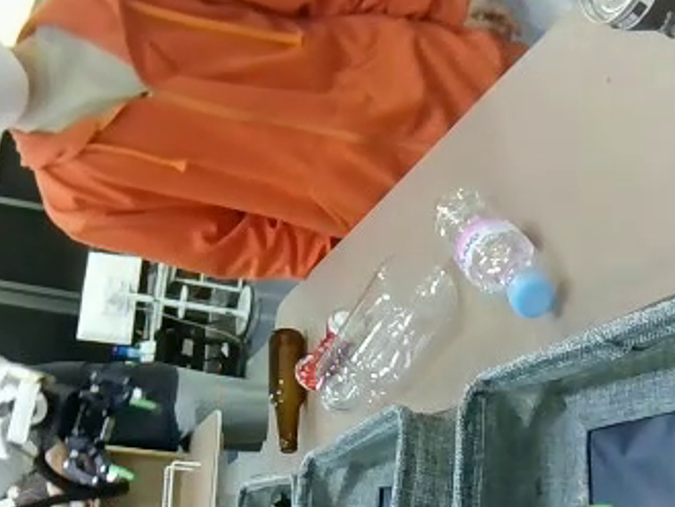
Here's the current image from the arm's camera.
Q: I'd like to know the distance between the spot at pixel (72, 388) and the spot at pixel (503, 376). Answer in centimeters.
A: 66.6
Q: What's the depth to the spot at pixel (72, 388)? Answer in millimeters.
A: 924
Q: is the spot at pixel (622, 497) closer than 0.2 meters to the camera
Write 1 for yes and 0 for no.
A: 0
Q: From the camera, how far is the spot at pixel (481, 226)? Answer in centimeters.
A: 66.0
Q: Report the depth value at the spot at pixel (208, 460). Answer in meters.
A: 2.293
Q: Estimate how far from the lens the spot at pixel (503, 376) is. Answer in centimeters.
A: 44.3
